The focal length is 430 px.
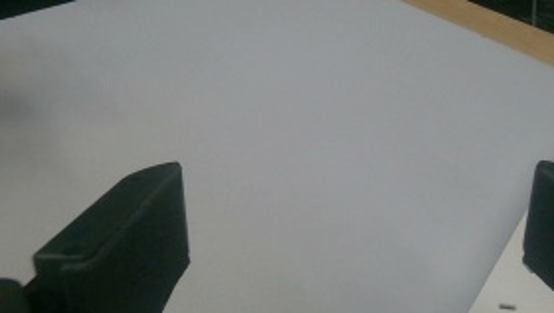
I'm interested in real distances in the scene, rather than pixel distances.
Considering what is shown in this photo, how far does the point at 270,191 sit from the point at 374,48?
0.216 metres

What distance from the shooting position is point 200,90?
1.331 ft

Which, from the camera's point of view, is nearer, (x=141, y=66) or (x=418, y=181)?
(x=418, y=181)

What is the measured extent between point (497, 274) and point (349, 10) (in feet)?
1.221

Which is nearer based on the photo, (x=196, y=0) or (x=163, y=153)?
(x=163, y=153)

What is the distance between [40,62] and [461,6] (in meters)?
0.487

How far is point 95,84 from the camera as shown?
424 millimetres

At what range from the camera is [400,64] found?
1.354 ft

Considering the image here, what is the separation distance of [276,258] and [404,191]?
10.3 centimetres

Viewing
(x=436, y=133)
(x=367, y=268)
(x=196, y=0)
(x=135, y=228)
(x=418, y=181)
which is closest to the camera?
(x=135, y=228)

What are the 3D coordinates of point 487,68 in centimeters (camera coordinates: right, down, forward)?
(20.3, -8.5, 39.7)

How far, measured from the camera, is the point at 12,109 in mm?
402

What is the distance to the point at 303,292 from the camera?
0.821ft

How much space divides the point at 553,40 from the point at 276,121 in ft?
1.107

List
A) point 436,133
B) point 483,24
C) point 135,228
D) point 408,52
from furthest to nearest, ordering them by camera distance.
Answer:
point 483,24
point 408,52
point 436,133
point 135,228

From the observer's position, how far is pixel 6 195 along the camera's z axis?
32.6cm

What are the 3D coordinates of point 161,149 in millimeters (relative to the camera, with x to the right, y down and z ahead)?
(-91, -6, 350)

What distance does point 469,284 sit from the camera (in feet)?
0.799

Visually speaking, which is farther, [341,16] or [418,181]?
[341,16]

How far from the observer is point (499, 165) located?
30.8cm

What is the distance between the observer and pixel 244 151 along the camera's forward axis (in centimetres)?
34.1

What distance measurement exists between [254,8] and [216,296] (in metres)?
0.372

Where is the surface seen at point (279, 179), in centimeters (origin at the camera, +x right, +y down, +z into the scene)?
(0.3, 1.7, 31.7)
